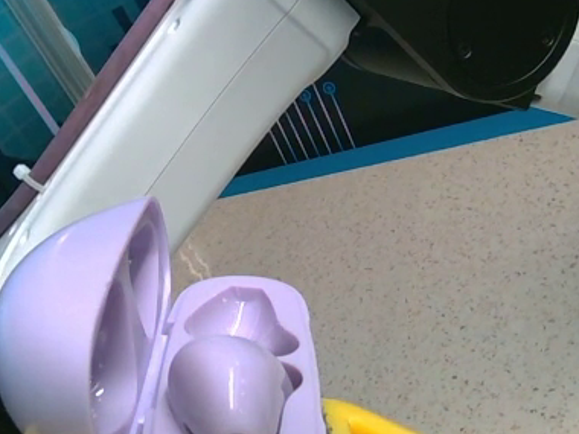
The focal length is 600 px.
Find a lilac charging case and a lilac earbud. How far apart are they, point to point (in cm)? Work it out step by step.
Lilac charging case: pixel (87, 331), depth ~ 5.9 cm
Lilac earbud: pixel (230, 389), depth ~ 5.9 cm
Difference in the image plane ~ 1.5 cm
Depth difference = 5.9 - 5.9 = 0.0 cm
Straight-line distance = sqrt(difference in the image plane**2 + depth difference**2) = sqrt(1.5**2 + 0.0**2) = 1.5 cm
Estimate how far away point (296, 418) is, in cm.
6.5
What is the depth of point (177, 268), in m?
0.79
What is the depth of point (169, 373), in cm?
6.6
